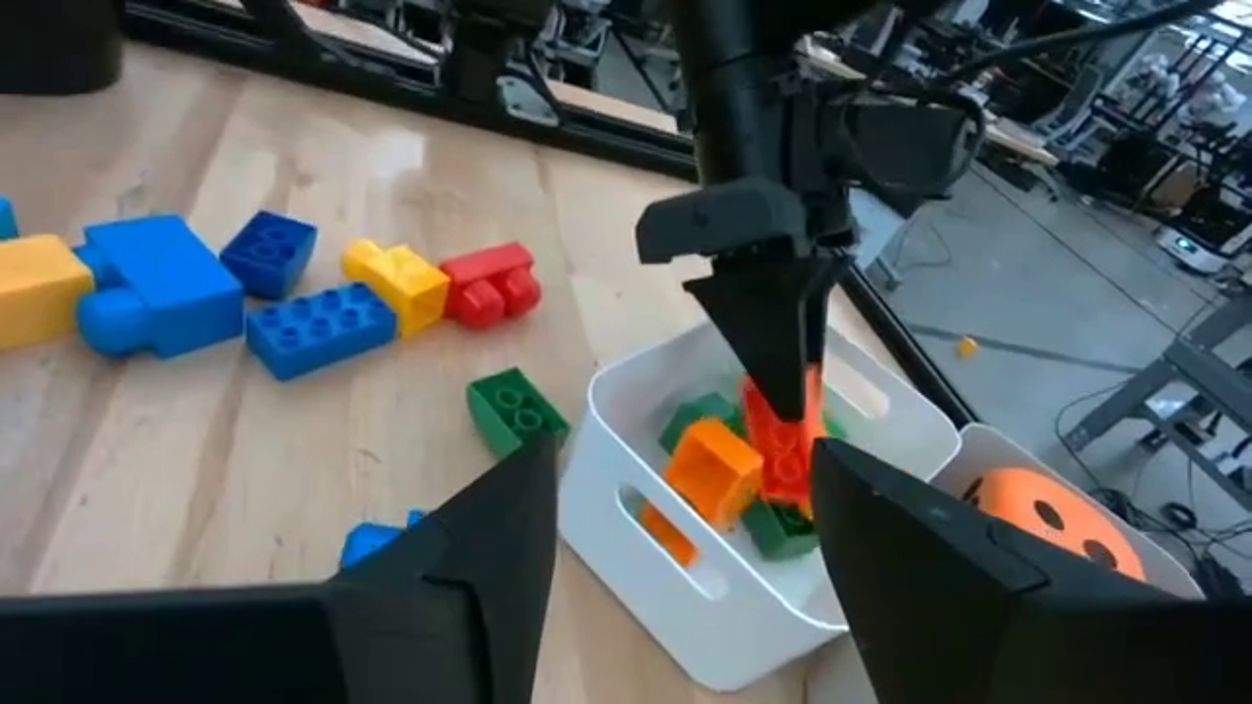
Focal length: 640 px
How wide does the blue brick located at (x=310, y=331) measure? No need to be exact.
The blue brick located at (x=310, y=331): about 4 cm.
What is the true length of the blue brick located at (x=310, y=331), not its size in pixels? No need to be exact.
Around 7 cm long.
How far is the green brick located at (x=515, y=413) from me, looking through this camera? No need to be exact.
Looks like 32 cm.
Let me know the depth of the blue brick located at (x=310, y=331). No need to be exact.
About 31 cm.
